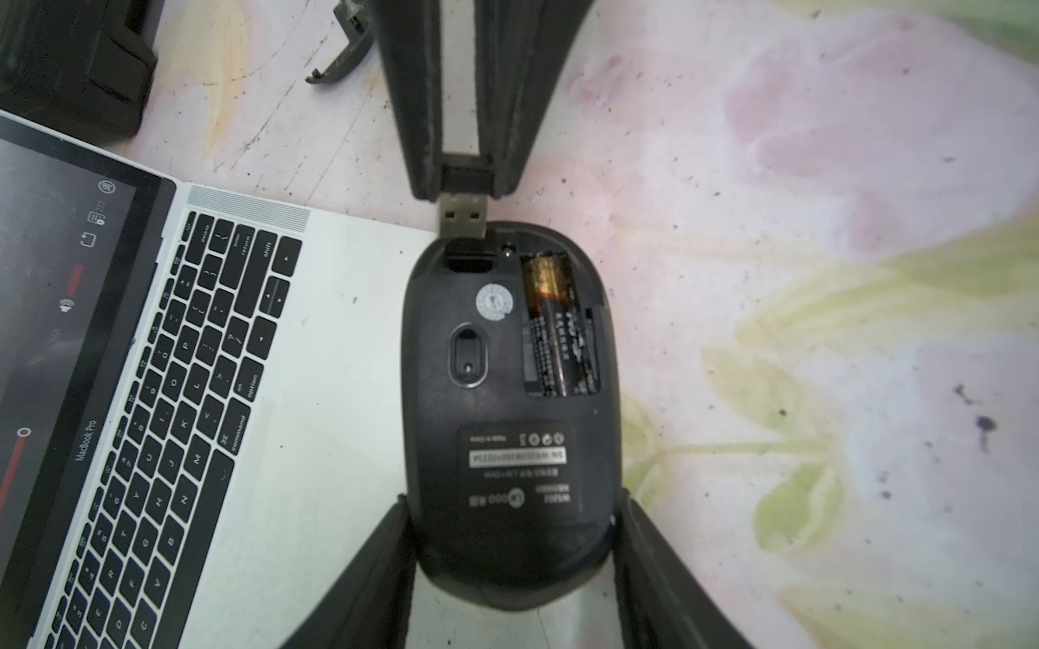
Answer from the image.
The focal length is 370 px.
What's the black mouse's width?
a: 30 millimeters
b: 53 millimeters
b: 53 millimeters
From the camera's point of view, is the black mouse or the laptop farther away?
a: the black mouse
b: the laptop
b: the laptop
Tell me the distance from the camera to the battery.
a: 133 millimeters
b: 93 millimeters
b: 93 millimeters
